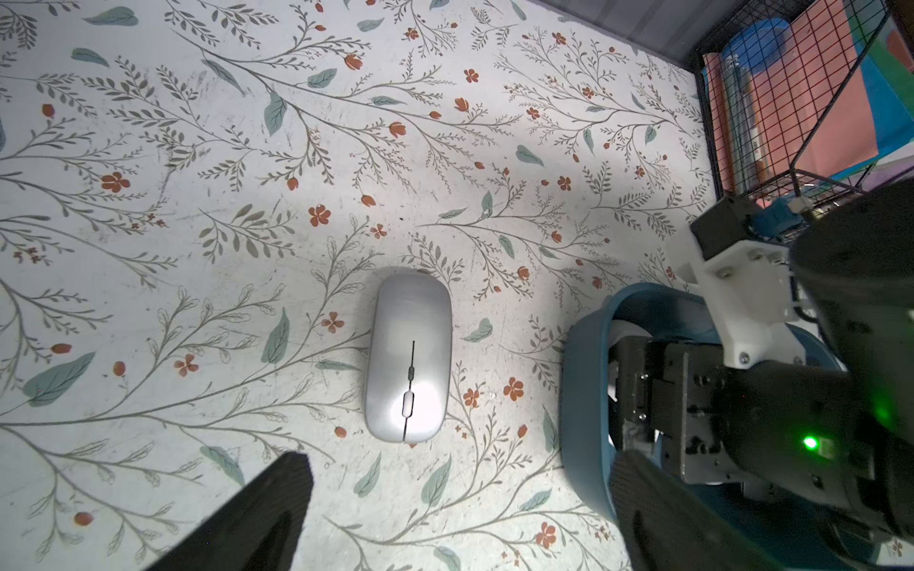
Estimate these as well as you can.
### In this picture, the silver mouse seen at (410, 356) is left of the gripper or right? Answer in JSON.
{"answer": "left"}

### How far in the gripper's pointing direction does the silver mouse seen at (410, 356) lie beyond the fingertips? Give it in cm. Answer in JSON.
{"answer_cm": 10.7}

